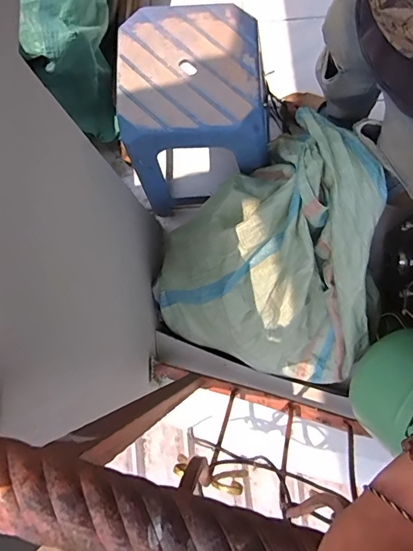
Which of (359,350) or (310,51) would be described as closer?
(359,350)

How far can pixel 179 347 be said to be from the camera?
42.57 inches

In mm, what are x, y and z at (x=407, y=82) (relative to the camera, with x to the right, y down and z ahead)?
(247, -236, 475)

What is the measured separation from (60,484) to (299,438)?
89.1cm

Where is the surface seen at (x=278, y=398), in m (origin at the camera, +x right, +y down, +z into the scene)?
(0.171, 0.284, 0.994)

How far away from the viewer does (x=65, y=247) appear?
89.5 centimetres

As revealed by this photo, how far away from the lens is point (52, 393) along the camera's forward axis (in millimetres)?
890

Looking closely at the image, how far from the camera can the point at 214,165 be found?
4.002ft

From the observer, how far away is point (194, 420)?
1.148m

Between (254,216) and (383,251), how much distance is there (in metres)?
0.492

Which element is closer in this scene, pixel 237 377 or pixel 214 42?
pixel 214 42

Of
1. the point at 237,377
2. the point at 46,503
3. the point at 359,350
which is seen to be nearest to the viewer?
the point at 46,503

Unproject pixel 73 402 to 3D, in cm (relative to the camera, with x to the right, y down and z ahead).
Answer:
(-26.3, 25.2, 91.0)

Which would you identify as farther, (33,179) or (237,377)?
(237,377)

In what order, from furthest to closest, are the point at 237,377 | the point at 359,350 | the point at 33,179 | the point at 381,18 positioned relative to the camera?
the point at 237,377, the point at 359,350, the point at 33,179, the point at 381,18

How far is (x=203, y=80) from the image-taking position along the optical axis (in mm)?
798

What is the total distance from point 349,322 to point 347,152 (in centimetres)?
34.9

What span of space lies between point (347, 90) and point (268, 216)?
29.5 centimetres

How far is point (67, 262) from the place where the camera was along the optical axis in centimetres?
90.9

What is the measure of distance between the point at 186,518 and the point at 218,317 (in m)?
0.655

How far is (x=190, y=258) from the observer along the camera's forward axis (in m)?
0.921

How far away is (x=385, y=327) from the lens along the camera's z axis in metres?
0.992

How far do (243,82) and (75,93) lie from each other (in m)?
0.559
